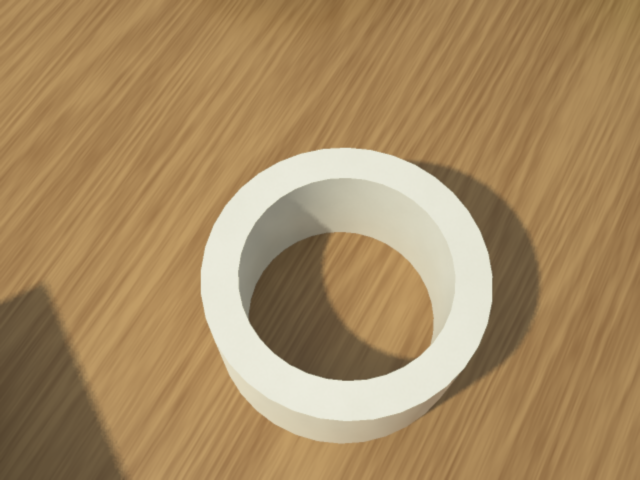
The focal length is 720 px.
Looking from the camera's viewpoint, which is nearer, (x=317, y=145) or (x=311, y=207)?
(x=311, y=207)

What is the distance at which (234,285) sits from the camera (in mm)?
250

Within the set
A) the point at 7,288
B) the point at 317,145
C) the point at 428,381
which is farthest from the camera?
the point at 317,145

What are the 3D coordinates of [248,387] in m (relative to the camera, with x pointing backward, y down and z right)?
(-0.244, 0.050, -0.024)

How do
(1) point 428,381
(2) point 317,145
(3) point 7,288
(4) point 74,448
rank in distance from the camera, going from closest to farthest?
(1) point 428,381 < (4) point 74,448 < (3) point 7,288 < (2) point 317,145

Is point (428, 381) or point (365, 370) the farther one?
point (365, 370)

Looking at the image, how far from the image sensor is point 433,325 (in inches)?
11.63

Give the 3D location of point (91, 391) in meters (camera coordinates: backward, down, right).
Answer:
(-0.283, 0.059, -0.089)

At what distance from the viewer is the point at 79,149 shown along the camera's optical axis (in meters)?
0.327

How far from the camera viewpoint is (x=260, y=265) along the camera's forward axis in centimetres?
29.5

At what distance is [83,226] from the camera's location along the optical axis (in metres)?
0.311

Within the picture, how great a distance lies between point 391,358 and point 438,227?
0.061m

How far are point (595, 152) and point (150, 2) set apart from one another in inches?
8.94

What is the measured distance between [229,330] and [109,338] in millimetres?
73

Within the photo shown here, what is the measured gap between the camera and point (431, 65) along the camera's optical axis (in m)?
0.349

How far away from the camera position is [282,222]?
0.284 metres

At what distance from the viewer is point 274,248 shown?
29.8 centimetres

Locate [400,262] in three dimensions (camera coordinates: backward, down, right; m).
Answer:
(-0.307, 0.010, 0.034)

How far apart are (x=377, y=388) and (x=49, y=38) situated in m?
0.240

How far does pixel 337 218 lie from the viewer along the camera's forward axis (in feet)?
0.983

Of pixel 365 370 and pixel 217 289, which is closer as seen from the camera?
pixel 217 289

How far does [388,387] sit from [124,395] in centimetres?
10.9

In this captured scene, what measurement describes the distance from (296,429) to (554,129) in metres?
0.182
